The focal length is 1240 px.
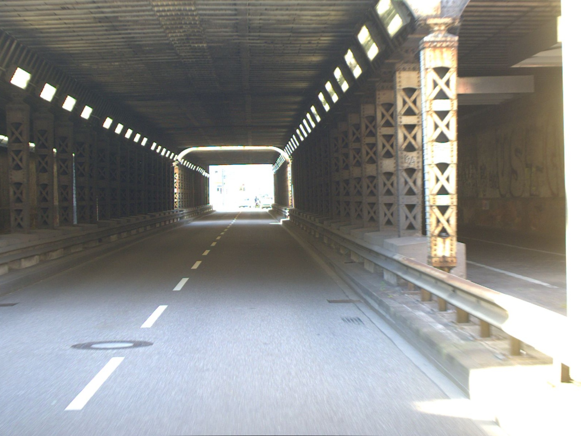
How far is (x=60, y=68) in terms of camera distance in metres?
29.0

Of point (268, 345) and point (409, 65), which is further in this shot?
point (409, 65)

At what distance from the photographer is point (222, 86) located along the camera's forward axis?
3617 centimetres

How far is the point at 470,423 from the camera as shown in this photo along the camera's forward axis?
28.6ft

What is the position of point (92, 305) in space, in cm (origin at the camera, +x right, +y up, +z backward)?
(-303, -133, -1903)

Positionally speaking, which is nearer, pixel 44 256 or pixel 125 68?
pixel 44 256

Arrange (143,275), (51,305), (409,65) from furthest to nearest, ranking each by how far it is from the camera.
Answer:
(143,275) > (409,65) > (51,305)

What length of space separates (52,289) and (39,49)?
5.70m

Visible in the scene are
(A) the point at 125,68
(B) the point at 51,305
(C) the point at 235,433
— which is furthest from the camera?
(A) the point at 125,68

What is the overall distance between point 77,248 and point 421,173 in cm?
1226

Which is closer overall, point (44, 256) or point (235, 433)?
point (235, 433)

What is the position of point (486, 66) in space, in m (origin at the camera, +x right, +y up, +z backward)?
(4.88, 3.75, -31.09)

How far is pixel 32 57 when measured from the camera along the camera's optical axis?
25.8 metres

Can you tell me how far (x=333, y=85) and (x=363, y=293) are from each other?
52.0 feet

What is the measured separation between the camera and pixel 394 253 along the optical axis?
1951 cm

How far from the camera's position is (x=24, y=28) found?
2283 centimetres

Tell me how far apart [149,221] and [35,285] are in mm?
26876

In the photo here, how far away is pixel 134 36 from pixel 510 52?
8.92 metres

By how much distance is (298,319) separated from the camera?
53.6 ft

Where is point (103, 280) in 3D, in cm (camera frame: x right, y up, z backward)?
(-372, -123, -2465)

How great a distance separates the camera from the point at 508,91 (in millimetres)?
30956

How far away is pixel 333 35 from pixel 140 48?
4257mm

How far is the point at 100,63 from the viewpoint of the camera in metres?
28.8
